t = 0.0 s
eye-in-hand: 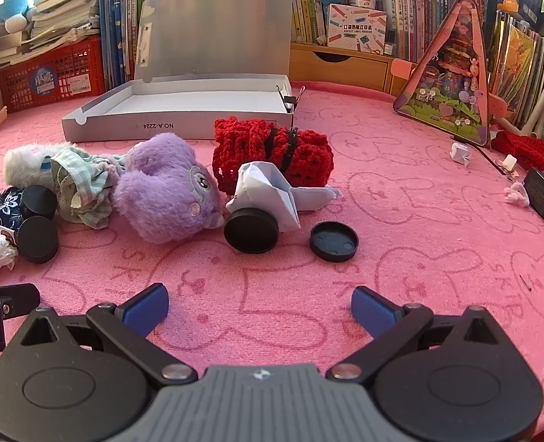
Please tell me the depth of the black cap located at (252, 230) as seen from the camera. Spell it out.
Seven inches
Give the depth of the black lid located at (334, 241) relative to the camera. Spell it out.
Eight inches
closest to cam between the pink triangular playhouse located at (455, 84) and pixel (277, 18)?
The pink triangular playhouse located at (455, 84)
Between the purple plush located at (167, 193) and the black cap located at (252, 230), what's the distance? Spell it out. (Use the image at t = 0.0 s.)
Two inches
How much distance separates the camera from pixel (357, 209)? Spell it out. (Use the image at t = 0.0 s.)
Nine inches
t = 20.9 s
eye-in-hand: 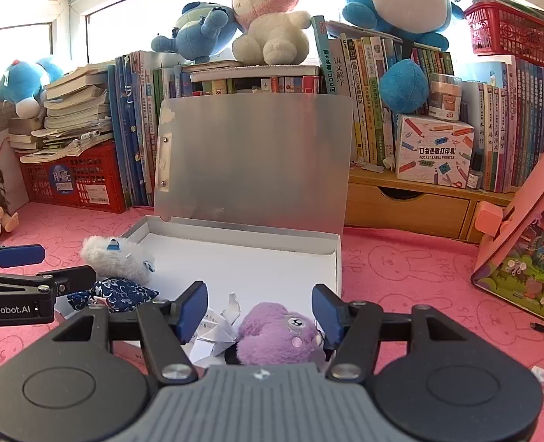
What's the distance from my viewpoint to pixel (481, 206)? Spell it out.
Thirteen inches
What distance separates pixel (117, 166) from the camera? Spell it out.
Nineteen inches
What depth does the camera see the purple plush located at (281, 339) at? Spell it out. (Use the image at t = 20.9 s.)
Nine inches
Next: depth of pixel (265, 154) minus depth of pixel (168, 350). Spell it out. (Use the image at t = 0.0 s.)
Two inches
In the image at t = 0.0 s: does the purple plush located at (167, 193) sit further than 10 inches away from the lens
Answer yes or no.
No
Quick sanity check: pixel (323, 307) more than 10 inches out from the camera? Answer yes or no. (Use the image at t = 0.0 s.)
No
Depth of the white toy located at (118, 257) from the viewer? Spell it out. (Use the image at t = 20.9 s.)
Eleven inches
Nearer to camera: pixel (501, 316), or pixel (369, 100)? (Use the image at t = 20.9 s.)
Pixel (501, 316)
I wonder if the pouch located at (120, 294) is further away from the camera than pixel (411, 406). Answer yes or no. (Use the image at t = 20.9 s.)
Yes
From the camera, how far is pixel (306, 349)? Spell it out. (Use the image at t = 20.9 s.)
Nine inches
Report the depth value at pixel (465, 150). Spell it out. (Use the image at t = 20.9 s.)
Fourteen inches
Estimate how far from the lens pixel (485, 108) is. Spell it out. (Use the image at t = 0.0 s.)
Fourteen inches
